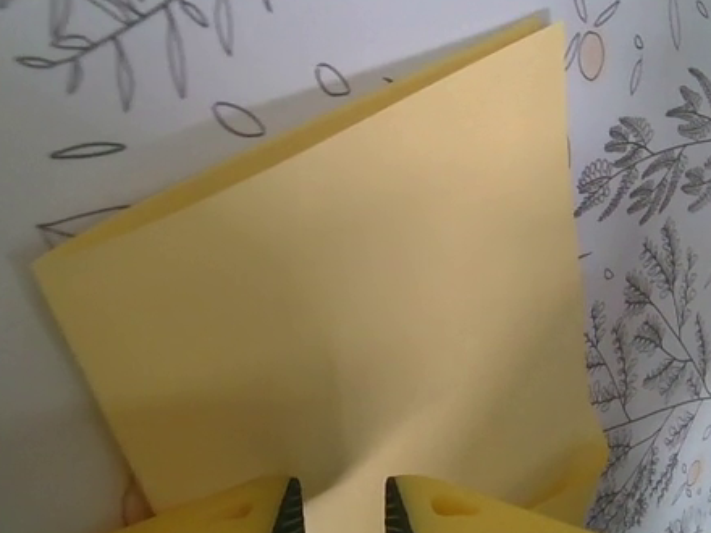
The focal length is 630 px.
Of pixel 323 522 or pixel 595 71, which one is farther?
pixel 595 71

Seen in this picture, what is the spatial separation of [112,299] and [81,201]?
0.038 feet

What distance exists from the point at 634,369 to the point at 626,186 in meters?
0.050

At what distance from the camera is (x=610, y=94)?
5.22 inches

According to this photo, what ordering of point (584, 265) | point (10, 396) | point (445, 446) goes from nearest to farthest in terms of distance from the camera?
point (10, 396) → point (445, 446) → point (584, 265)

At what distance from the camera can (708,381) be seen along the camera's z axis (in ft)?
0.653

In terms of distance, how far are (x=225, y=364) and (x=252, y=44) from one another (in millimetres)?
41

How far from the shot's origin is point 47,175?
0.212 feet

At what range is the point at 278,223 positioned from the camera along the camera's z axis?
0.274 feet

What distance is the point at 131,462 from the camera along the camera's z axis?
76mm

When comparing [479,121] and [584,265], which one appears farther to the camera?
[584,265]

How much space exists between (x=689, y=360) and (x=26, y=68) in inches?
7.31

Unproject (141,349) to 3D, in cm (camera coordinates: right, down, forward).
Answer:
(-2.6, 1.0, 7.4)

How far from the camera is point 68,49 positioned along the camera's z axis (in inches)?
2.52

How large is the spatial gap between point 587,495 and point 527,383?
47mm

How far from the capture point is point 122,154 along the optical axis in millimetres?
69

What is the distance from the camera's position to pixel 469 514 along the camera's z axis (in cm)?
7.5

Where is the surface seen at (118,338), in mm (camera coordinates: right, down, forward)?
(-28, 8, 72)

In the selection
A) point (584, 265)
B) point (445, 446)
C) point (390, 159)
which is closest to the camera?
point (390, 159)

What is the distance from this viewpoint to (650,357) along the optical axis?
0.168 m

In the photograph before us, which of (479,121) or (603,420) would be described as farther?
(603,420)

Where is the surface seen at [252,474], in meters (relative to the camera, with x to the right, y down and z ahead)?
(-0.015, 0.030, 0.089)

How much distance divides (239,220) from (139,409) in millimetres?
26
